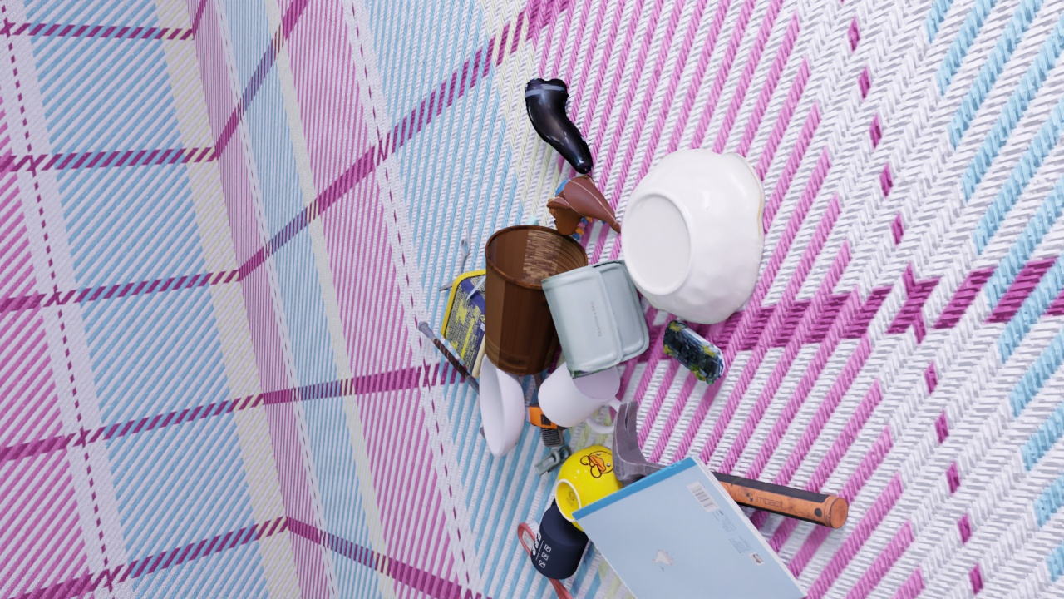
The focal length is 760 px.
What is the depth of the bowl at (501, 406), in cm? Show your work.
Edge pixels: (484, 355), (497, 457)
Physical span across the view ≈ 14.7 cm
Span in pixels = √((497 - 484)² + (457 - 355)²) = 103 px
Depth = focal length × physical span / span in pixels = 760 × 14.7 / 103 = 108.5 cm
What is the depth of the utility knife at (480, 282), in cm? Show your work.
Edge pixels: (534, 215), (469, 298)
Physical span across the view ≈ 15.1 cm
Span in pixels = √((534 - 469)² + (298 - 215)²) = 105 px
Depth = focal length × physical span / span in pixels = 760 × 15.1 / 105 = 109.3 cm
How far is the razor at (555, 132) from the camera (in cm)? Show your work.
Edge pixels: (543, 79), (577, 172)
Physical span across the view ≈ 12.4 cm
Span in pixels = √((577 - 543)² + (172 - 79)²) = 99 px
Depth = focal length × physical span / span in pixels = 760 × 12.4 / 99 = 95.2 cm
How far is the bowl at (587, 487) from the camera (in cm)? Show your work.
Edge pixels: (612, 454), (558, 510)
Physical span across the view ≈ 10.2 cm
Span in pixels = √((612 - 558)² + (510 - 454)²) = 78 px
Depth = focal length × physical span / span in pixels = 760 × 10.2 / 78 = 99.4 cm
